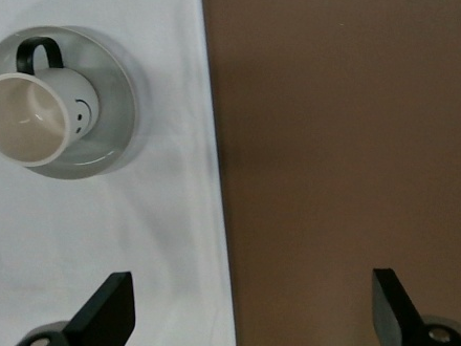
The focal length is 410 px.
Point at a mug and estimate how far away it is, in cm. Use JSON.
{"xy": [34, 111], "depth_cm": 48.8}
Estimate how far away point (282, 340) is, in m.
0.581
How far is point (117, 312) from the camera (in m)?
0.134
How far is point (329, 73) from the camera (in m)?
0.474
